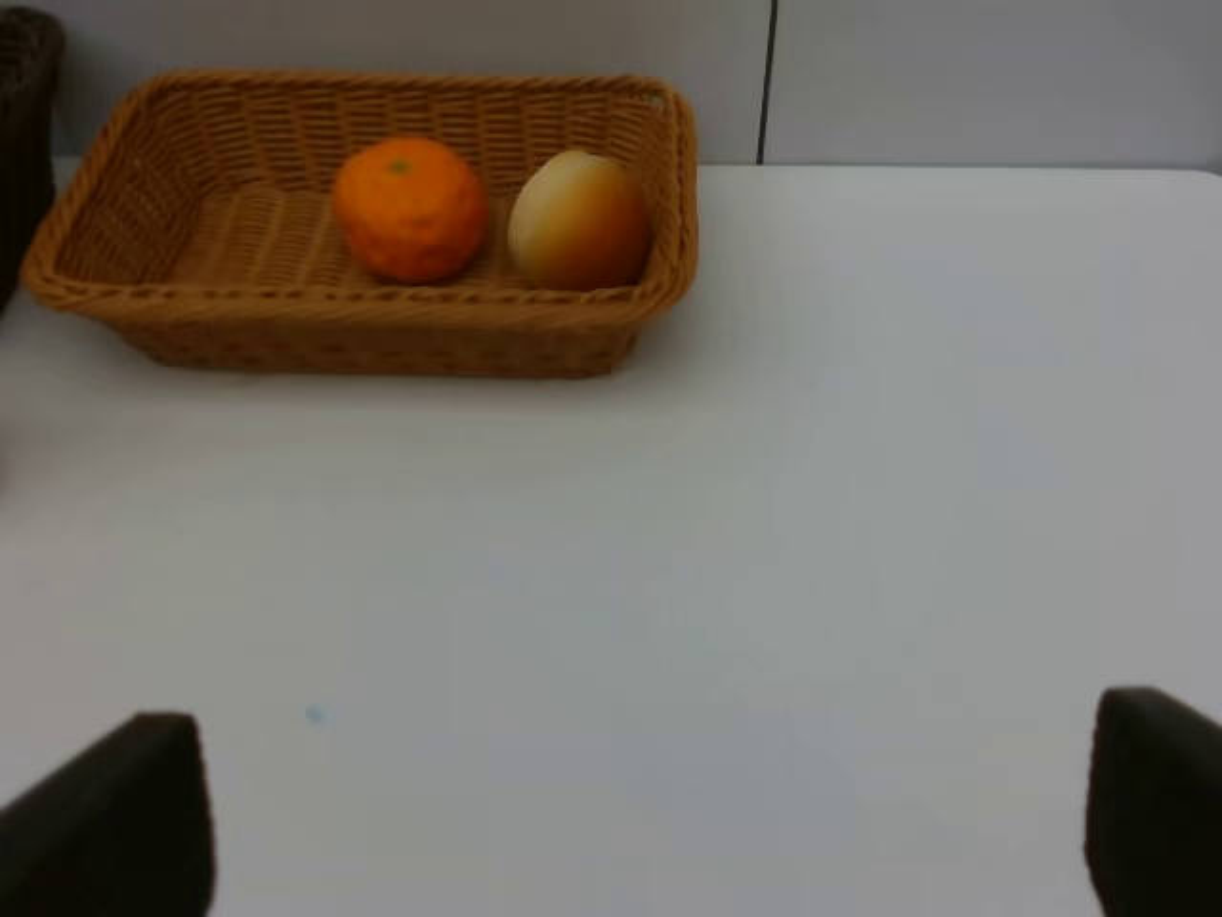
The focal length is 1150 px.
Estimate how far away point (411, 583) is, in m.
0.474
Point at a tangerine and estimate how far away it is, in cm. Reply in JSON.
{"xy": [411, 209], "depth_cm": 55.6}
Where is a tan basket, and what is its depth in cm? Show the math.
Location: (361, 342)
Endpoints: (47, 217), (698, 230)
Apparent size = sqrt((698 - 47)**2 + (230 - 217)**2) = 651 px
Physical size ~ 30.1 cm
Distance = focal length * physical size / apparent size = 1150 * 30.1 / 651 = 53.2 cm
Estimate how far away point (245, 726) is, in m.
0.428
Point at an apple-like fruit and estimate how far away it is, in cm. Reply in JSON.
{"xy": [579, 220], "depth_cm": 52.5}
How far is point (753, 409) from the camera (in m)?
0.544
